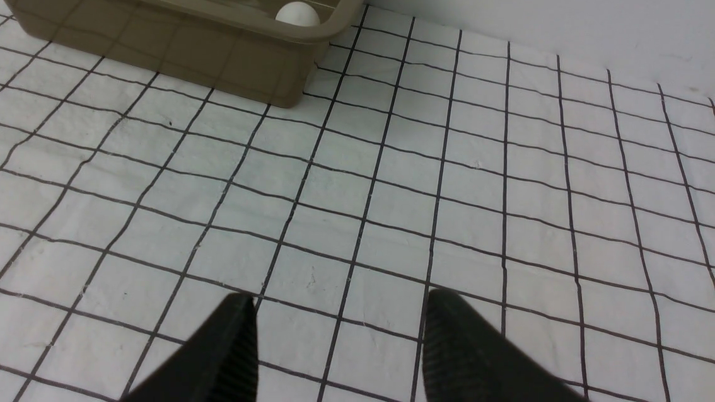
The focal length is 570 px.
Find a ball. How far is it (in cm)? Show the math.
Position in the image: (296, 13)
Opposite edges: (280, 9), (319, 18)
Apparent span = √((319 - 280)² + (18 - 9)²) = 40 px
True span ≈ 3.4 cm
Distance = focal length · true span / apparent span = 570 · 3.4 / 40 = 48.5 cm
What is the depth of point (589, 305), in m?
0.36
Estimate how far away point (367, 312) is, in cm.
33.4
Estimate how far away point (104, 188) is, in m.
0.38
